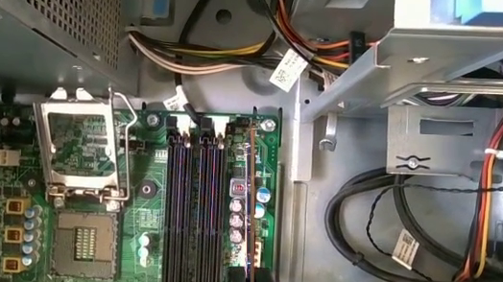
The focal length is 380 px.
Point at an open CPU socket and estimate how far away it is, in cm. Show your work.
Pixel: (83, 245)
Edges: (83, 277), (86, 213)
Apparent size = sqrt((86 - 83)^2 + (277 - 213)^2) = 64 px
Physical size: about 4.0 cm
Depth = focal length * physical size / apparent size = 380 * 4.0 / 64 = 23.8 cm
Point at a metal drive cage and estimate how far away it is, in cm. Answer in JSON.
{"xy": [395, 13], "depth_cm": 8.8}
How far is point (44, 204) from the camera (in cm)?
24.0
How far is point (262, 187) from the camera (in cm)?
22.8
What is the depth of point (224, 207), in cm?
22.8
